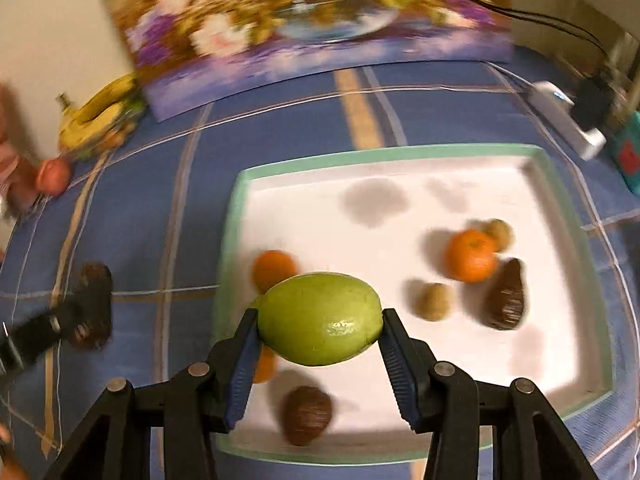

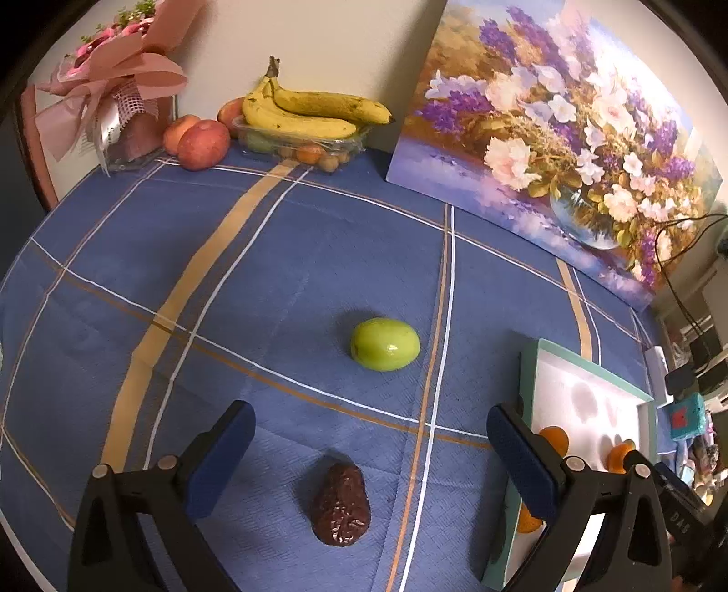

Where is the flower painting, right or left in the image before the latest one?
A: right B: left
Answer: B
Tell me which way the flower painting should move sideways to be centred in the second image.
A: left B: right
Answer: A
